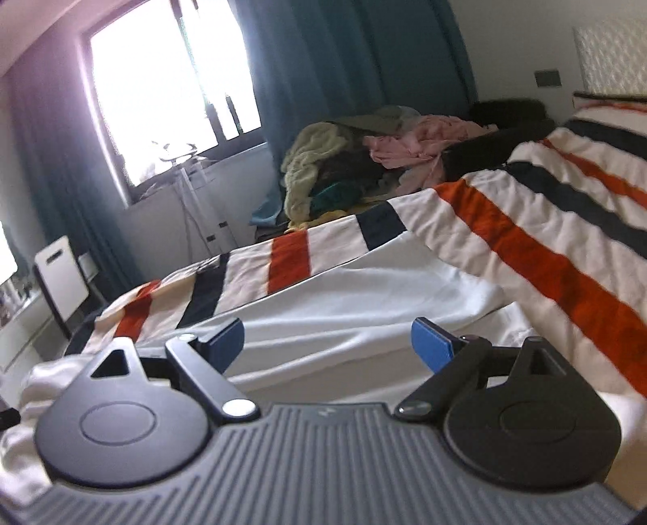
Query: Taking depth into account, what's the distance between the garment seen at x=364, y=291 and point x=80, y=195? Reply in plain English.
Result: I get 2.01 m.
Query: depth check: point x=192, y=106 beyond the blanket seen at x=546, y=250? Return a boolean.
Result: True
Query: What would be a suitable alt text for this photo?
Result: A two-fingered gripper faces a bed with striped bedding, with a heap of clothes and a bright window behind it.
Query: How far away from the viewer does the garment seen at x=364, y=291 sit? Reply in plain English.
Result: Around 0.47 m.
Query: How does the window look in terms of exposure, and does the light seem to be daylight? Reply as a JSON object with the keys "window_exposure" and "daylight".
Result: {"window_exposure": "overexposed", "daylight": true}
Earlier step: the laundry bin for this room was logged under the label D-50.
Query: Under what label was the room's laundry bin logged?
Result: D-50
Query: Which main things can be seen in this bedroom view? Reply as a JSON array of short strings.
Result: ["bed with striped bedding", "pile of clothes", "curtains", "window", "gripper"]
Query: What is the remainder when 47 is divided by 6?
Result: The remainder is 5, because 6 times 7 is 42 and 47 minus 42 is 5.
